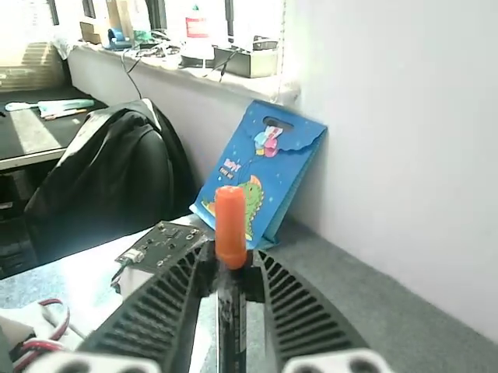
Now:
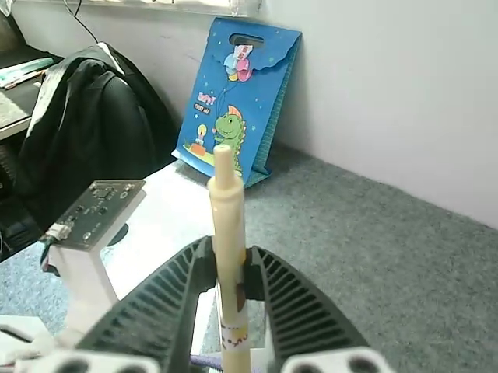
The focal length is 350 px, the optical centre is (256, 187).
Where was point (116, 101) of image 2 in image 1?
[148, 151]
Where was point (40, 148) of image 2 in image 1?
[67, 180]
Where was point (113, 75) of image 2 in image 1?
[151, 129]
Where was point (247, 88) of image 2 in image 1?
[271, 163]
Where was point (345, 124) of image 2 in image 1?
[355, 212]
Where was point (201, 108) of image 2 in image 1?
[226, 172]
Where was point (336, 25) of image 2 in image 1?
[359, 127]
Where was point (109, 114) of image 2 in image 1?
[139, 162]
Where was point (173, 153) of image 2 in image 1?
[191, 207]
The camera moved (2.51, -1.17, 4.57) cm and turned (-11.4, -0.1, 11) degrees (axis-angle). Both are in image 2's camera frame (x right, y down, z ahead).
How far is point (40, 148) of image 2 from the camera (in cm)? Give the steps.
Match in image 1: (67, 180)
Lens distortion: small
With the camera's turn undone = (67, 180) rotated by (11.4, 0.1, -11) degrees = (61, 147)
Shift in x = 61 - 40 = 21 px
Pixels from centre = 61 - 256 = -195 px
Depth = (focal length × move right - pixels from centre × move ahead) / shift = (350 × 2.51 - (-195) × 4.57) / 21 = (878.5 - (-891.15)) / 21 = 1769.65 / 21 = 84.3 cm
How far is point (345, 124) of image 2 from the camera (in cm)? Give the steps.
Match in image 1: (355, 212)
Lens distortion: small
With the camera's turn undone = (355, 212) rotated by (11.4, 0.1, -11) degrees = (353, 123)
Shift in x = 353 - 345 = 8 px, too small to triangulate
Depth by eye ≈ 56.3 cm
